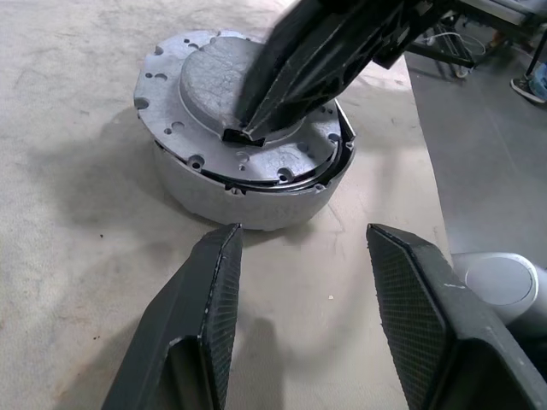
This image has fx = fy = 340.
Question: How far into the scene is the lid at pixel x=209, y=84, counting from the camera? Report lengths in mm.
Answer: 134

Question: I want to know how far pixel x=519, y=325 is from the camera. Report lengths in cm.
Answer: 29.7

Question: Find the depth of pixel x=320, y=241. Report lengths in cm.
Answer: 15.1

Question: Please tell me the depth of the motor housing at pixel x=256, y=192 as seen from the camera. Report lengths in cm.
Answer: 12.2

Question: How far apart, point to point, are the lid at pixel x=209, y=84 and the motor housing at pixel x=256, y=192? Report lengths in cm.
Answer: 5.0

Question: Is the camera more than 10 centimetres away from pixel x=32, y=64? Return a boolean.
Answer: True

